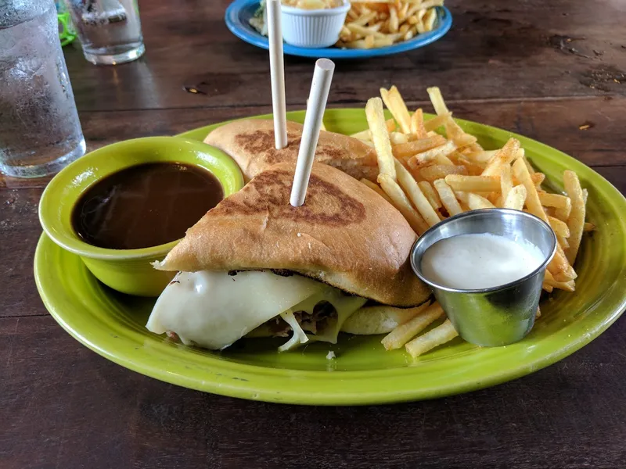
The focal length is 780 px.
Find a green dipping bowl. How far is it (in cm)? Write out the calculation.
Location: (105, 165)
Opposite edges: (66, 249), (206, 144)
Size in the image = √((206 - 66)² + (249 - 144)²) = 175 px
Real size ≈ 8.2 cm
Depth = focal length × real size / size in the image = 780 × 8.2 / 175 = 36.5 cm
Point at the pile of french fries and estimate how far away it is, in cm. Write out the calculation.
Location: (460, 189)
Opposite edges: (366, 107), (573, 290)
Size in the image = √((573 - 366)² + (290 - 107)²) = 276 px
Real size ≈ 12.8 cm
Depth = focal length × real size / size in the image = 780 × 12.8 / 276 = 36.2 cm
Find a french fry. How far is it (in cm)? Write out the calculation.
Location: (537, 211)
Opposite edges: (517, 159), (567, 280)
Size in the image = √((567 - 517)² + (280 - 159)²) = 131 px
Real size ≈ 5.8 cm
Depth = focal length × real size / size in the image = 780 × 5.8 / 131 = 34.5 cm
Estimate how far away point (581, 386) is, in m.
0.315
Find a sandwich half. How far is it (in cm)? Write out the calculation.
Location: (287, 263)
Opposite edges: (156, 303), (411, 230)
Size in the image = √((411 - 156)² + (303 - 230)²) = 265 px
Real size ≈ 11.1 cm
Depth = focal length × real size / size in the image = 780 × 11.1 / 265 = 32.7 cm
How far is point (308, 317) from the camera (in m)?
0.338
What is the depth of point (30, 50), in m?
0.416
